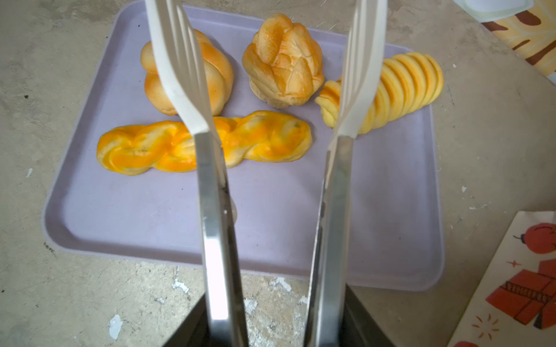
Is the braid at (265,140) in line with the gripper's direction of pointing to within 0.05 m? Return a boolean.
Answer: True
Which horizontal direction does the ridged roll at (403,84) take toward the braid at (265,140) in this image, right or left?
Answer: Left
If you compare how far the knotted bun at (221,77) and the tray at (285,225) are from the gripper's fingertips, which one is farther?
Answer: The knotted bun
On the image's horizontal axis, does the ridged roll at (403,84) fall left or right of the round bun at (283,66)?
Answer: Right
